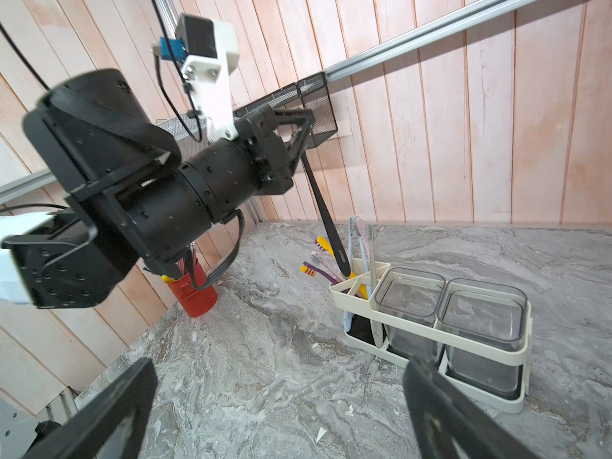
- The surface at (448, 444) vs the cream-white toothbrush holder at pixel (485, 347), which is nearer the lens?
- the surface at (448, 444)
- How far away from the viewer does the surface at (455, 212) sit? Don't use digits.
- six hundred fifty millimetres
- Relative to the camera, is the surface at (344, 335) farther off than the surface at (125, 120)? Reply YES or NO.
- YES
